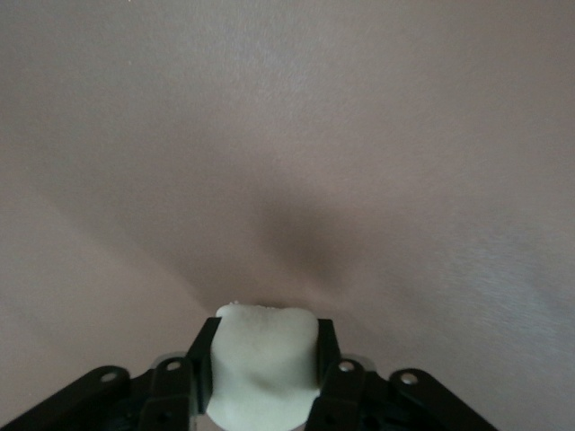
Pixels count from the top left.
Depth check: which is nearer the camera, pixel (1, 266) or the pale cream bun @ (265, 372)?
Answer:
pale cream bun @ (265, 372)
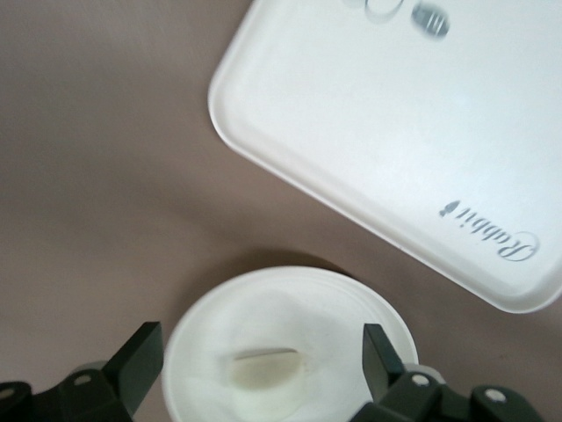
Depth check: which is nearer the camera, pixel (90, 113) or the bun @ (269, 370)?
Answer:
pixel (90, 113)
